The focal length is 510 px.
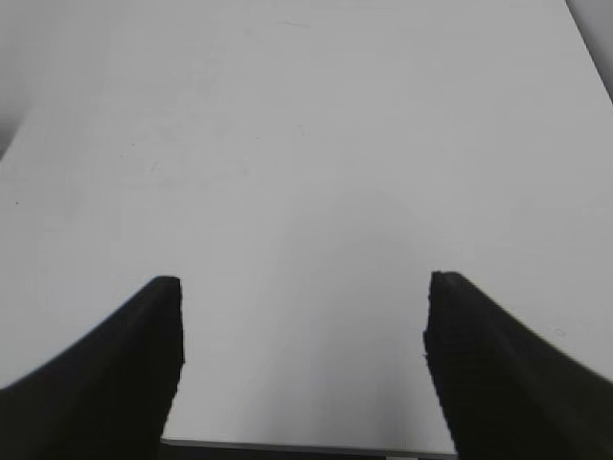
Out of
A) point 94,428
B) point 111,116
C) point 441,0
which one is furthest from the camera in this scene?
point 441,0

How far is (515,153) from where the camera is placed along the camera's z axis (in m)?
0.476

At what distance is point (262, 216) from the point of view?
1.399 ft

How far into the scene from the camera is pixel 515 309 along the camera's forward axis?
386 millimetres

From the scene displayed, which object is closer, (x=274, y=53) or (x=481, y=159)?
(x=481, y=159)

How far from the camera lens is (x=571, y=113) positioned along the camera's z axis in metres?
0.509

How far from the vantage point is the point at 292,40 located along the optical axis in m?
0.564

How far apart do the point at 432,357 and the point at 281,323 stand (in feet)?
0.860

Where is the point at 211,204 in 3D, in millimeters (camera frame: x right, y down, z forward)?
(-80, -22, 432)

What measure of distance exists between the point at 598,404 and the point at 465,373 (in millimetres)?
31

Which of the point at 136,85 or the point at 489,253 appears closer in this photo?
the point at 489,253

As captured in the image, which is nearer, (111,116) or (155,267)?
(155,267)

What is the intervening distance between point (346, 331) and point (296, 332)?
3.6 cm

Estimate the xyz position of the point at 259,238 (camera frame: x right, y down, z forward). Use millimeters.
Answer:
(-38, 7, 415)

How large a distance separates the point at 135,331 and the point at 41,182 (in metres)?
0.402

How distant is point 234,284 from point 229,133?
0.160m

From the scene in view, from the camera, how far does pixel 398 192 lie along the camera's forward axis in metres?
0.446

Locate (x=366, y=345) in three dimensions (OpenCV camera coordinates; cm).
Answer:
(4.3, 8.2, 36.7)

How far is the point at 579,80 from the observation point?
1.770 ft

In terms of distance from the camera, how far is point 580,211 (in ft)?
1.443

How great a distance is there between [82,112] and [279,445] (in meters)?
0.353

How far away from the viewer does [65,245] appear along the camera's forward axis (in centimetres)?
40.6

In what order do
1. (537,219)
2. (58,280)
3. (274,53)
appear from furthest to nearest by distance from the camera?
(274,53), (537,219), (58,280)
